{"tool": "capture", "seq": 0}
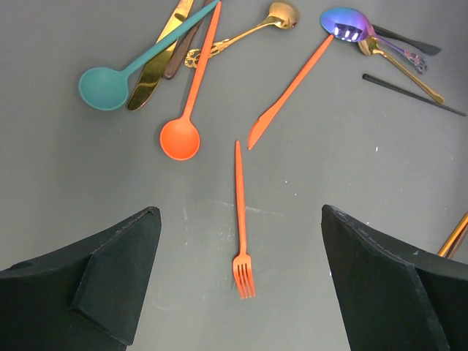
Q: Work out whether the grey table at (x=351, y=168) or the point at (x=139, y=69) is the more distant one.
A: The grey table at (x=351, y=168) is deeper.
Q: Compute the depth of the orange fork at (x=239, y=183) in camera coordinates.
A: 33.0 cm or so.
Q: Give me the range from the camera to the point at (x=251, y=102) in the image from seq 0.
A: I'd estimate 33.6 cm.
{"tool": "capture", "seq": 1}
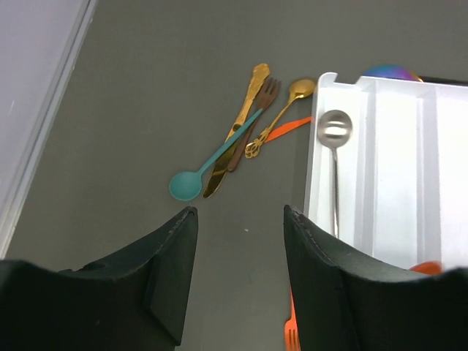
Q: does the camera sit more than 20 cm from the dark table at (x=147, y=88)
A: Yes.
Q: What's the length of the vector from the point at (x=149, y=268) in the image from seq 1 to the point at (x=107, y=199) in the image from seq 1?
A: It's about 36.1 cm.
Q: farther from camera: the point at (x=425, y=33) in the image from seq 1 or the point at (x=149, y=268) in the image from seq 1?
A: I think the point at (x=425, y=33) in the image from seq 1.
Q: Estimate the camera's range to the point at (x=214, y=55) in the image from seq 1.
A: It's roughly 45.3 cm from the lens.
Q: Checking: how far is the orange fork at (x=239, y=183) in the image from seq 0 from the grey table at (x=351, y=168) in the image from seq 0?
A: They're about 16.8 cm apart.
